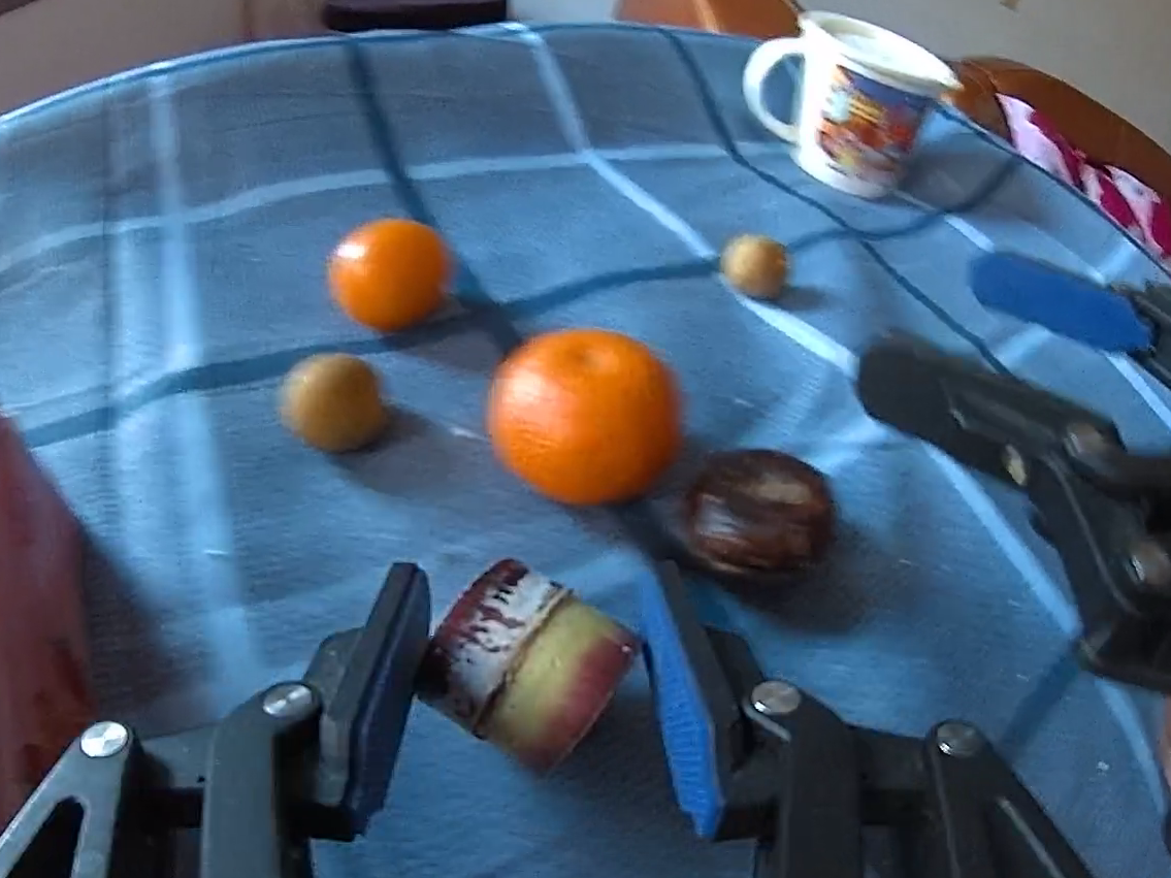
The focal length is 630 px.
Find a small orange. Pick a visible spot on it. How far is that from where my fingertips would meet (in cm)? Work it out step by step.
Where the fingertips would meet: pixel (530, 583), depth ~ 13.1 cm
Small orange: pixel (581, 409), depth ~ 14.5 cm
Forward = object depth - fingertip depth = 14.5 - 13.1 = 1.4 cm
Right of the fingertips ~ 1.2 cm
Down from the fingertips ~ -3.7 cm
Distance = sqrt(forward**2 + right**2 + down**2) = sqrt(1.4**2 + 1.2**2 + (-3.7)**2) = 4.1 cm
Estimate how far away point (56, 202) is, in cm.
21.4
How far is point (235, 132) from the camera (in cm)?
25.0
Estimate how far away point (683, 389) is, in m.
0.20
